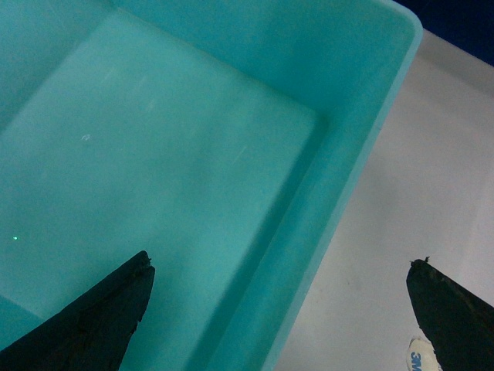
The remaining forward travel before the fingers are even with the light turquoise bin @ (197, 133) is 14.5 centimetres.
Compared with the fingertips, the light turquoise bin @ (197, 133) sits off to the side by 5.2 centimetres left.
